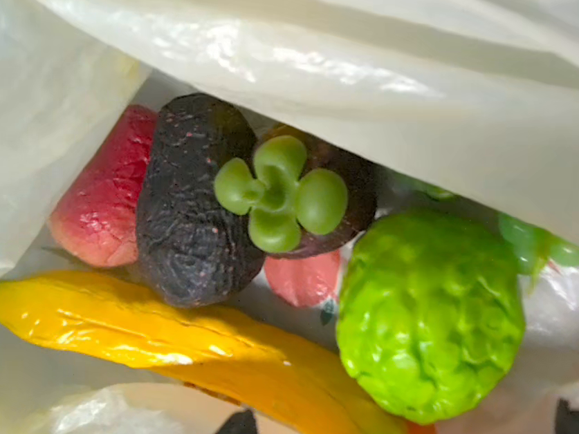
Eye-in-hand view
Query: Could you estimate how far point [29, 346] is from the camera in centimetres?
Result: ~23.6 cm
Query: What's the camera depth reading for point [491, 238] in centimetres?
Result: ~16.2 cm
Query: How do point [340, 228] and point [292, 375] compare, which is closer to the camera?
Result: point [340, 228]
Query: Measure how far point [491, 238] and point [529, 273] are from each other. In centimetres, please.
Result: ~2.2 cm
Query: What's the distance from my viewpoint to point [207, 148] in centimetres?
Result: ~20.1 cm
